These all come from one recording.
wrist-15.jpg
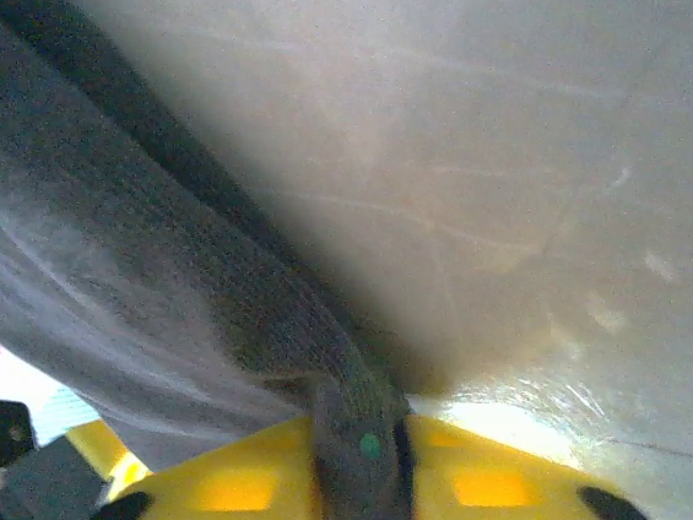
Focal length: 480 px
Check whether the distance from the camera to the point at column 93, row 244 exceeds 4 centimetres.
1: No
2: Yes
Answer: 2
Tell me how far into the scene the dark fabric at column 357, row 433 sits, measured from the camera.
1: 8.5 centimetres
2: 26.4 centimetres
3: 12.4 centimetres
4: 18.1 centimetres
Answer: 1
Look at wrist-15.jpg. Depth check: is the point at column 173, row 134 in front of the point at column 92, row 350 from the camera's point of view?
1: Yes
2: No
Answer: 1
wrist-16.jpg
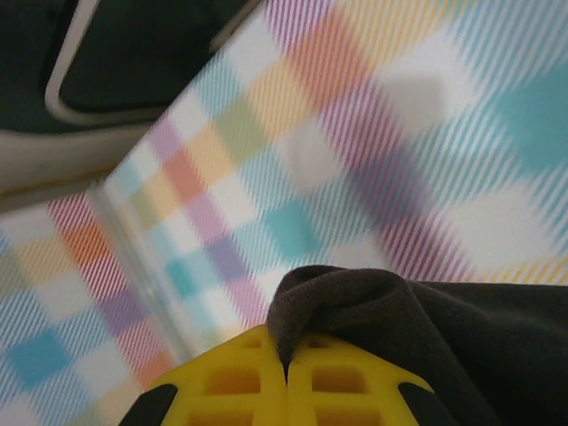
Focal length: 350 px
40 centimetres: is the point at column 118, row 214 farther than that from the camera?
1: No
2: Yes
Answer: 2
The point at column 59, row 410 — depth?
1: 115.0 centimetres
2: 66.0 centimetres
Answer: 2
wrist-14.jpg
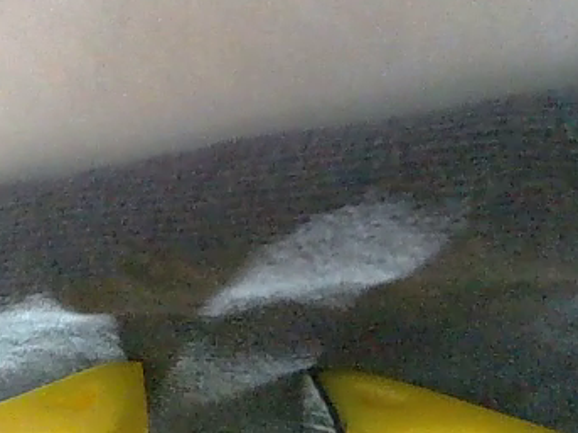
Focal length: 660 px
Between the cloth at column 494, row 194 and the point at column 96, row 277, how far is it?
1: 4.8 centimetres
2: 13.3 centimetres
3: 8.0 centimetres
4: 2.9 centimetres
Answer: 1
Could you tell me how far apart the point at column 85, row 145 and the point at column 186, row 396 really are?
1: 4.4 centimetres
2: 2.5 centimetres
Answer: 1
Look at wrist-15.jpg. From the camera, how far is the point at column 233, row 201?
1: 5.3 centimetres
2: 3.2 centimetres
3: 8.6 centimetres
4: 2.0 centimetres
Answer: 3
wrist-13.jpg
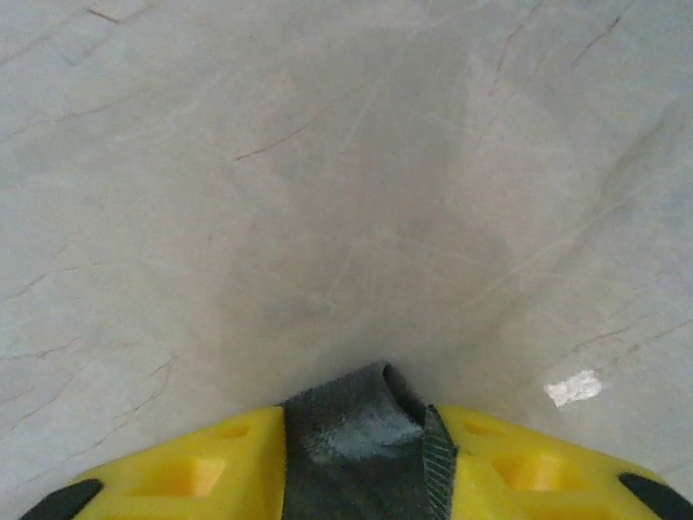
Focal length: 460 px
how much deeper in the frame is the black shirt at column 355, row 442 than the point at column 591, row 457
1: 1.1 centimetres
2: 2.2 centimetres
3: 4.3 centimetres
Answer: 2
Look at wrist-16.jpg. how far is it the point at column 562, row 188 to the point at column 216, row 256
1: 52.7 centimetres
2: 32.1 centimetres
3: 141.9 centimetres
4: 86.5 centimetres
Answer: 1
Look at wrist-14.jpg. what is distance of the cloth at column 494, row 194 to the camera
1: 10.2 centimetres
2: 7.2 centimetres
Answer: 2
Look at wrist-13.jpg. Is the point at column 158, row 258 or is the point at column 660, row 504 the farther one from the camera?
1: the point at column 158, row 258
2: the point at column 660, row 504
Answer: 1
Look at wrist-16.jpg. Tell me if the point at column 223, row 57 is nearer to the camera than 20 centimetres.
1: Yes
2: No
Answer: 2
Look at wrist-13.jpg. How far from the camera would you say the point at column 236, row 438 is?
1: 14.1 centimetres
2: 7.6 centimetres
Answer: 2
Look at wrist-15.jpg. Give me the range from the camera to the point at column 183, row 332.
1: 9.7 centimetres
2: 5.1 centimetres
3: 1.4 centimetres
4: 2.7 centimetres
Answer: 1
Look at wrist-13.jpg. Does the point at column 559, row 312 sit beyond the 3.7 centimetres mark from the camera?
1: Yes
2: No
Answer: 1
